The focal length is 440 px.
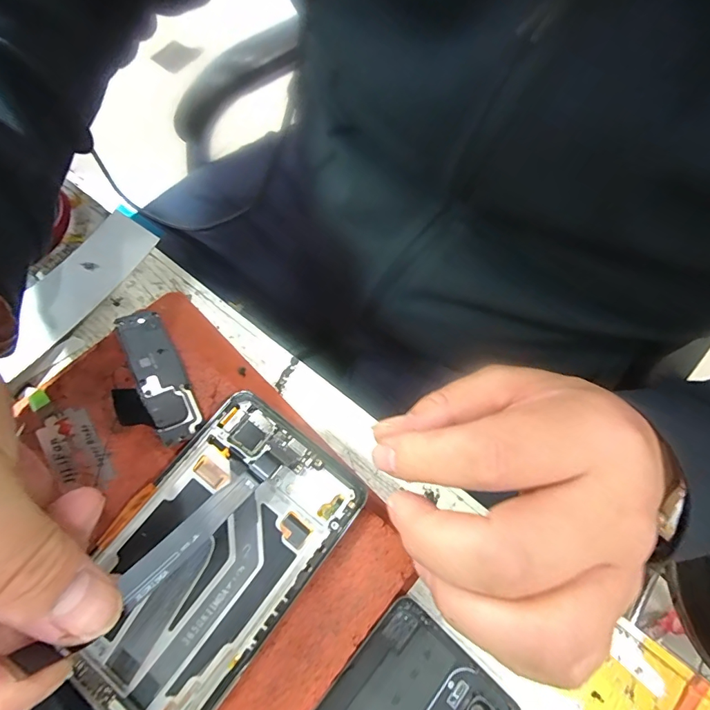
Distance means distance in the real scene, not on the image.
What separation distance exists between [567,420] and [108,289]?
0.249 meters

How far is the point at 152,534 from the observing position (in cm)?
18.0

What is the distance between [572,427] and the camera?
0.141 meters

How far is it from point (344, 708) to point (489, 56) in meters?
0.264

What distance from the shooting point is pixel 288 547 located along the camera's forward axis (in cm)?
18.1

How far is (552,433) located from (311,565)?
107 millimetres

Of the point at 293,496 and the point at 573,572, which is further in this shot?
the point at 293,496

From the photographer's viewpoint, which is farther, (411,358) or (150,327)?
(411,358)

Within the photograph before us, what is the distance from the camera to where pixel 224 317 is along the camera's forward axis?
0.253 metres

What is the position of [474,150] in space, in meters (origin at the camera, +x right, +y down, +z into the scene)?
(0.051, -0.087, 0.186)

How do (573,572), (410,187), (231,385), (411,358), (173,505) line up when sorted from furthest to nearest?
(411,358) > (410,187) > (231,385) > (173,505) > (573,572)

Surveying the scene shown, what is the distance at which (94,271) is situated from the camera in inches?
10.07

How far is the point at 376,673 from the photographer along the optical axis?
0.188m

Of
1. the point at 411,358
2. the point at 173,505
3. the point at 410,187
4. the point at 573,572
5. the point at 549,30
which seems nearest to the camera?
the point at 573,572

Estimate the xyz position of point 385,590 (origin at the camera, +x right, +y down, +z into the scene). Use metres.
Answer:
(0.013, 0.098, 0.181)

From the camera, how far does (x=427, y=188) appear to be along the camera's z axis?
0.227m

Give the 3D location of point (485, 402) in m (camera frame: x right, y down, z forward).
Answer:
(0.055, 0.020, 0.184)

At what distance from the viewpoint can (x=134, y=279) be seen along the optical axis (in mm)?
258

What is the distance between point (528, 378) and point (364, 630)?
124 millimetres

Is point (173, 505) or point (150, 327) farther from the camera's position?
point (150, 327)

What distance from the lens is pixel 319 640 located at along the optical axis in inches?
6.85

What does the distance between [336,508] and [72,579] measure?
0.313 feet
